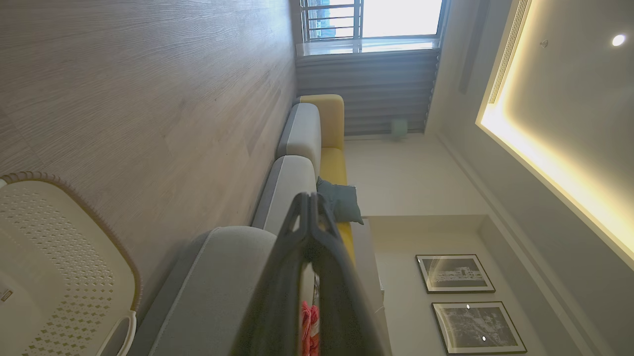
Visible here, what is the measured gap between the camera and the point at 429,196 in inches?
104.94

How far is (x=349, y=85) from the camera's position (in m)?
3.465

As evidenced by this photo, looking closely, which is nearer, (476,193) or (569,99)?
(569,99)

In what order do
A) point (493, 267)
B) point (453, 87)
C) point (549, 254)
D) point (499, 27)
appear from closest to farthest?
point (549, 254) → point (493, 267) → point (499, 27) → point (453, 87)

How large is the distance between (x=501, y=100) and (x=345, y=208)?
2.403 m

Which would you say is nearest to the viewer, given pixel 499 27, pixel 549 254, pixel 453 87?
pixel 549 254

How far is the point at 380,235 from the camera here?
2.612 m

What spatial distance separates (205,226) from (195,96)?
48.2cm

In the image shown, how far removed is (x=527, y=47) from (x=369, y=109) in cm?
190.7

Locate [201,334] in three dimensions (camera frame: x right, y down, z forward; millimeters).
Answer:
(-237, 343, 497)

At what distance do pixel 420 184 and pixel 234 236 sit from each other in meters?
2.593

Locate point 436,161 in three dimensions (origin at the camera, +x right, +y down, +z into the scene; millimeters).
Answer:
(1612, -127, 3181)

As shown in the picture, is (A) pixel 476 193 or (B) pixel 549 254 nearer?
(B) pixel 549 254

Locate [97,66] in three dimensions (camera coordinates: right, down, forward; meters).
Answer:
(-0.453, -0.221, 0.488)

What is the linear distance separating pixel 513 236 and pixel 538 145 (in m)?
0.974

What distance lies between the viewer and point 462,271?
2.205 m

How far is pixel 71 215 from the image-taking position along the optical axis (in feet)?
1.075

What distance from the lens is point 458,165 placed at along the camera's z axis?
3072mm

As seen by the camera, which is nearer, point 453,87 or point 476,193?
point 476,193

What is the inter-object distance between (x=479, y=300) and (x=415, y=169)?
5.167ft

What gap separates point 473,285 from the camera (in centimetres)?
208.6

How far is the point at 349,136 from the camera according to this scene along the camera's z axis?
388.4 centimetres

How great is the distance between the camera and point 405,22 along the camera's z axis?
3184 millimetres
